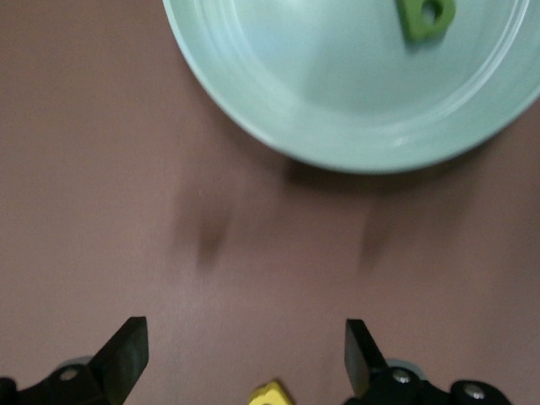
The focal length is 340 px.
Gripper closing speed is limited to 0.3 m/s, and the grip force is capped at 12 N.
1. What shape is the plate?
The plate is round.
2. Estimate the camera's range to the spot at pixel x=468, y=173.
Approx. 18.6 centimetres.
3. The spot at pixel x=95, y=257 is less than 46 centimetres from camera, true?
Yes.
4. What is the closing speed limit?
0.3 m/s
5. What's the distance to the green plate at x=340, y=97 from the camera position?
Approx. 17.7 centimetres.
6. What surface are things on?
They are on a plain, brownish-pink surface.
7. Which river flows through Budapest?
The Danube
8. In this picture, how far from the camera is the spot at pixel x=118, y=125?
Approx. 18.8 centimetres.
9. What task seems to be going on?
Picking up or placing small objects
